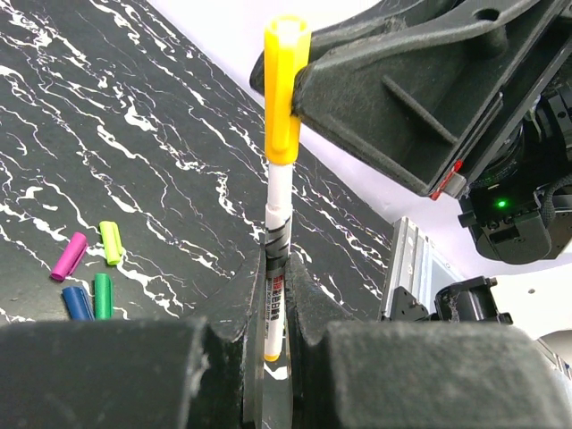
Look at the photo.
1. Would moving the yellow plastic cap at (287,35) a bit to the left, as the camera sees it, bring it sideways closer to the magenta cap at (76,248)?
yes
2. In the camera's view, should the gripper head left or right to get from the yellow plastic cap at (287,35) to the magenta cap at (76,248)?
left
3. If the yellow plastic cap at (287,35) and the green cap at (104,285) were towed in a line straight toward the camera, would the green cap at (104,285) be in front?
no
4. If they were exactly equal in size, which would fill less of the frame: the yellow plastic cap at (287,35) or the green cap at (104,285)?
the green cap
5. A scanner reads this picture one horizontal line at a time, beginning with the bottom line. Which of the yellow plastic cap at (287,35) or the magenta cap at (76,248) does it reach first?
the magenta cap
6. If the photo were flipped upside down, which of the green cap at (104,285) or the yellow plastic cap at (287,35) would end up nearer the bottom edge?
the yellow plastic cap
